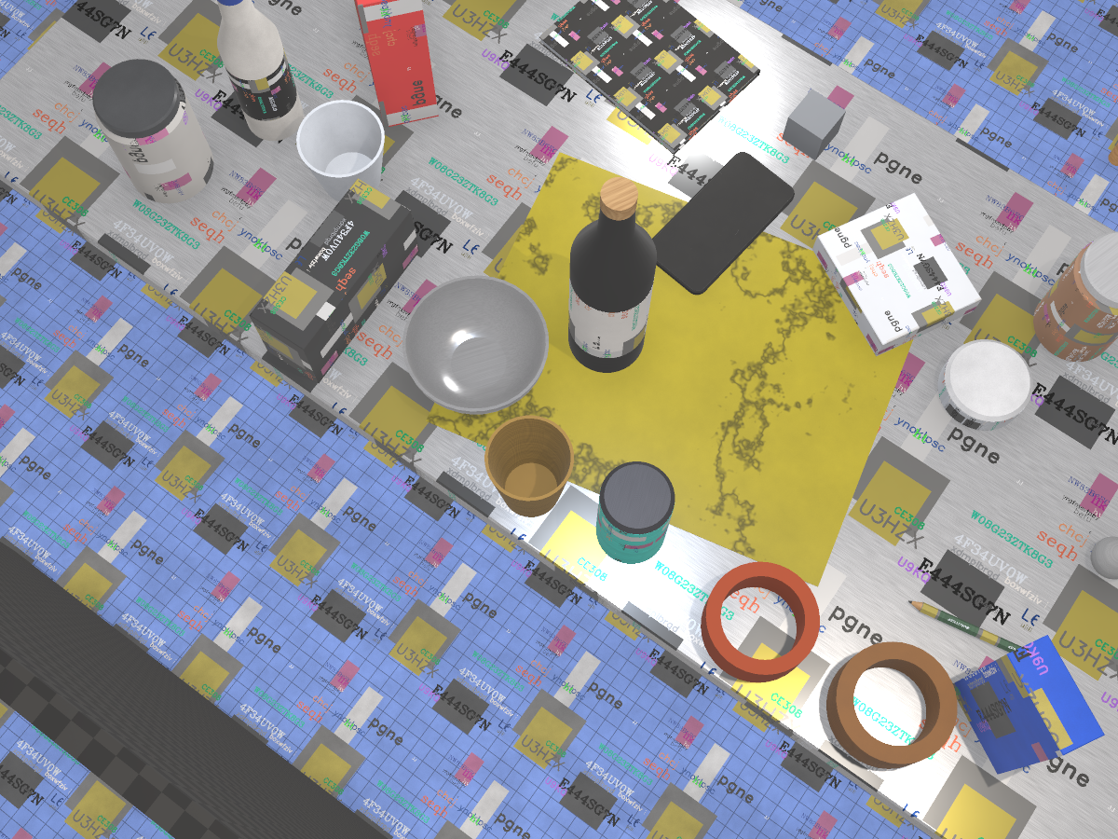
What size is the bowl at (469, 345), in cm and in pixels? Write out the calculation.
Actual size ≈ 14.0 cm
Opposite edges: (402, 345), (548, 345)
Apparent size = 548 - 402 = 146 px
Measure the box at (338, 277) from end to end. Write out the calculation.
Actual size ≈ 18.9 cm
Opposite edges: (277, 357), (396, 201)
Apparent size = √((396 - 277)² + (357 - 201)²) = 196 px
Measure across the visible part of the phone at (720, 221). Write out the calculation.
Actual size ≈ 7.7 cm
Opposite edges: (694, 196), (746, 247)
Apparent size = √((746 - 694)² + (247 - 196)²) = 73 px
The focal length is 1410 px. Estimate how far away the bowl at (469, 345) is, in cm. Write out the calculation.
Depth = focal length × actual size / apparent size = 1410 × 14.0 / 146 = 135.2 cm
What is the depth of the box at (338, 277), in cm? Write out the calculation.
Depth = focal length × actual size / apparent size = 1410 × 18.9 / 196 = 136.0 cm
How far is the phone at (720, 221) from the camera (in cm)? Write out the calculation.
Depth = focal length × actual size / apparent size = 1410 × 7.7 / 73 = 148.7 cm
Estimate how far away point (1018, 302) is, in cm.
141.7
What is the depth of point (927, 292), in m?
1.385
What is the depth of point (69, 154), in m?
1.469
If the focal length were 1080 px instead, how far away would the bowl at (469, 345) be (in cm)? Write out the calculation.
Depth = focal length × actual size / apparent size = 1080 × 14.0 / 146 = 103.6 cm
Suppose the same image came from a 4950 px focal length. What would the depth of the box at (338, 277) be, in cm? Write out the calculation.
Depth = focal length × actual size / apparent size = 4950 × 18.9 / 196 = 477.3 cm
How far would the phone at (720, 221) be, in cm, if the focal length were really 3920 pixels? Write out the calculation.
Depth = focal length × actual size / apparent size = 3920 × 7.7 / 73 = 413.5 cm
